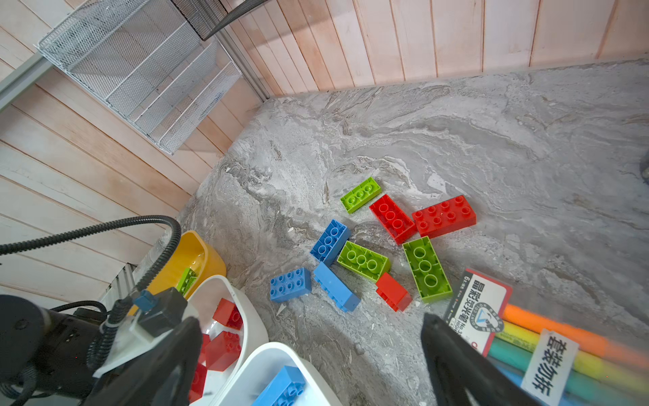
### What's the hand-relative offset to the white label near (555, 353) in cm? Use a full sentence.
Along the gripper's own axes, the white label near (555, 353) is offset from the fingertips by 19.9 centimeters to the right, 9.8 centimeters down and 4.7 centimeters forward.

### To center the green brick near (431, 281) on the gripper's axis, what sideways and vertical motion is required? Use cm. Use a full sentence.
In the end effector's frame, pointing the fingers straight at the green brick near (431, 281) calls for a shift of 14.0 centimeters to the right and 10.5 centimeters down.

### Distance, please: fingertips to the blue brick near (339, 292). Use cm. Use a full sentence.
The separation between the fingertips and the blue brick near (339, 292) measures 20.6 centimeters.

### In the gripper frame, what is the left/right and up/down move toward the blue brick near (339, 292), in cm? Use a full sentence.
To line the gripper up with the blue brick near (339, 292) in its own frame, it should move 4.1 centimeters to the right and 14.1 centimeters down.

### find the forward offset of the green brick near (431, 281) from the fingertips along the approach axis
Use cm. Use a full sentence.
Along the tool axis, the green brick near (431, 281) sits beyond the tool tip by 12.5 centimeters.

